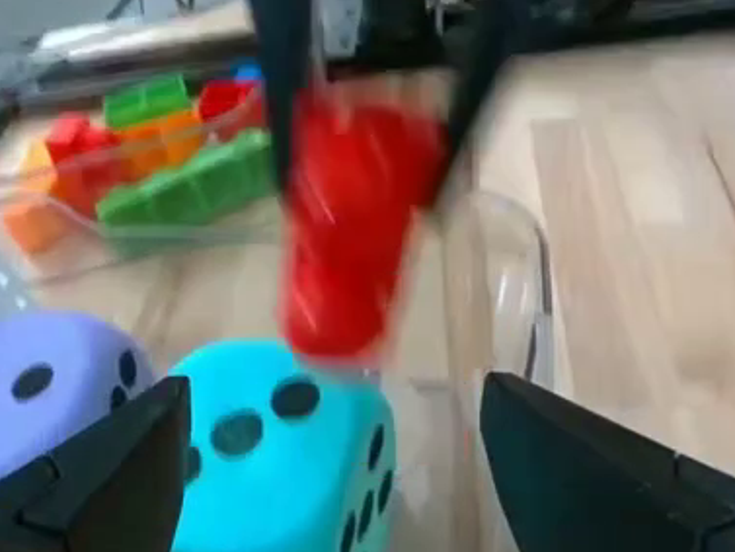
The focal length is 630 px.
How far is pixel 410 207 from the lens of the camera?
5.43 inches

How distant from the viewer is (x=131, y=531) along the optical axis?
0.073 meters

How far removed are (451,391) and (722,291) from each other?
5.40 inches

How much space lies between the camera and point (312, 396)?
20.7 centimetres

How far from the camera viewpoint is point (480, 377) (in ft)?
0.995

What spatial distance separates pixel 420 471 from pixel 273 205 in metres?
0.206

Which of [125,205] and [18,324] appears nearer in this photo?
[18,324]

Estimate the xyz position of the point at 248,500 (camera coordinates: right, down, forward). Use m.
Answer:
(-0.036, 0.068, 0.186)

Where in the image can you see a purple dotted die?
[26,391]

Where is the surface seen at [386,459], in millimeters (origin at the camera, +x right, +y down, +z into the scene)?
(6, 68, 235)

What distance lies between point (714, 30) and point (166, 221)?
0.399 metres

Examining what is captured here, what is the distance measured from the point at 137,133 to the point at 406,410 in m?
0.270

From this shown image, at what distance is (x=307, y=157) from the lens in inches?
5.33

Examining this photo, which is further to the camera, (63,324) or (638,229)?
(638,229)

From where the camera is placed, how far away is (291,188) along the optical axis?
140mm

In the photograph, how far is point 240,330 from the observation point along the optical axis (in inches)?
13.44

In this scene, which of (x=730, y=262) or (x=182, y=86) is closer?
(x=730, y=262)

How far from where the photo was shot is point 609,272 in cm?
33.8
